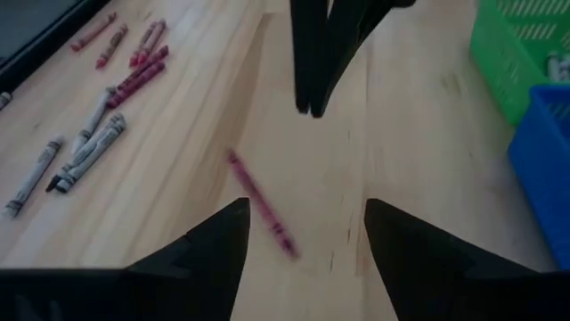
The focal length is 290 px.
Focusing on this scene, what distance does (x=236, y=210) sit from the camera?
0.09 m

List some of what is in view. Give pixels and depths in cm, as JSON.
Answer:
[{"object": "maroon crayon", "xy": [259, 204], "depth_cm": 22.2}, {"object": "wooden table", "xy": [410, 134], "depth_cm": 25.6}]

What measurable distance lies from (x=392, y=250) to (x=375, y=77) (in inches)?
9.95

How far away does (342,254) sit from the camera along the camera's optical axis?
0.20 meters

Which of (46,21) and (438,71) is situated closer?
(438,71)

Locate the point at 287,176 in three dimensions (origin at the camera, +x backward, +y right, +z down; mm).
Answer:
(-235, 0, 11)

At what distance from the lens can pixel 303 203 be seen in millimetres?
221

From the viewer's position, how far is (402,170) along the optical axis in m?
0.23

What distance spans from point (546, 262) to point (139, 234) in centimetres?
28.1

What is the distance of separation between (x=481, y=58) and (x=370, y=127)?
5.90 inches

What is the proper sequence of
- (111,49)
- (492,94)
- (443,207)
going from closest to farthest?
(443,207), (492,94), (111,49)

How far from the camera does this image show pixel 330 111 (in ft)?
0.91

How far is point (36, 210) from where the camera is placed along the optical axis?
0.23 metres

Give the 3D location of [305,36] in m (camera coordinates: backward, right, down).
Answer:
(-0.111, 0.007, -0.049)

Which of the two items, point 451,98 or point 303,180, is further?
point 451,98

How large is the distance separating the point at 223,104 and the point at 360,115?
135 mm

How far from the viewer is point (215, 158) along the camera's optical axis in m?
0.25

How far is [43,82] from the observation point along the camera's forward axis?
1.063 ft
